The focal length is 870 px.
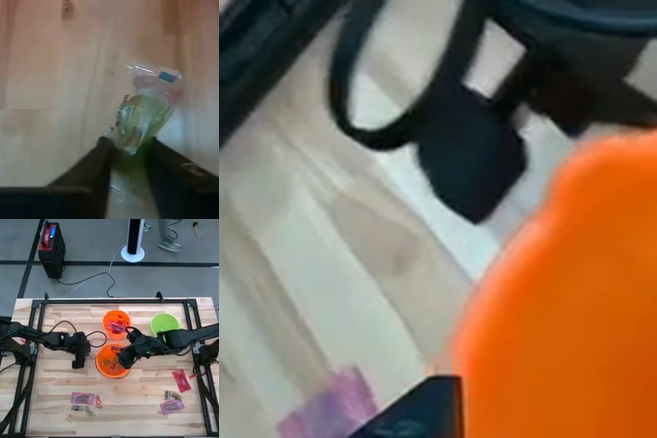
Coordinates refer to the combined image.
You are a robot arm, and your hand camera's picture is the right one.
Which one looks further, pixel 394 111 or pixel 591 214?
pixel 394 111

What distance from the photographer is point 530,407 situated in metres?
0.248

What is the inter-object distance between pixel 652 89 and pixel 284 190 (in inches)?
9.35

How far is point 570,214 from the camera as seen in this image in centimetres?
23.3

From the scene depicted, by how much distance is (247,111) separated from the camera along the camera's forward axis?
58.1 cm

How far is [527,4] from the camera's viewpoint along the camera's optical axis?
26.5 centimetres

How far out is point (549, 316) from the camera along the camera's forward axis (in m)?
0.247

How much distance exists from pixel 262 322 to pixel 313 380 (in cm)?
6.0

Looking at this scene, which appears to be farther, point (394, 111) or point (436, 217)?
point (394, 111)

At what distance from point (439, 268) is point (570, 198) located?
0.682 ft

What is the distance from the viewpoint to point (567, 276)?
243 mm

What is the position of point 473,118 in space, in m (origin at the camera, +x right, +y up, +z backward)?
(0.015, 0.037, -0.332)

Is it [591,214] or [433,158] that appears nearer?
[591,214]

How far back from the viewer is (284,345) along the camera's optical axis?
18.93 inches

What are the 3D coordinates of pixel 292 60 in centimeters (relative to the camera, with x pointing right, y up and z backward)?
(-8.9, 9.9, -57.3)

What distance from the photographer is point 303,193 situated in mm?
521

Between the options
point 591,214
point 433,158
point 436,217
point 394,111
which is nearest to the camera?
point 591,214

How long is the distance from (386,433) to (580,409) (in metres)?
0.185

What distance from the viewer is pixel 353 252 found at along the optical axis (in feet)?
1.558

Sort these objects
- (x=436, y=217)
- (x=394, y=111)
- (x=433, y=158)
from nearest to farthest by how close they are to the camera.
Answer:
1. (x=433, y=158)
2. (x=436, y=217)
3. (x=394, y=111)

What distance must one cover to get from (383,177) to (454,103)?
5.87 inches

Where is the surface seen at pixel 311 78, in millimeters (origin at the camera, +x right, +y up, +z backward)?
(-76, 85, -558)

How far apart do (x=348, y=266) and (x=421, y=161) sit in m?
0.143
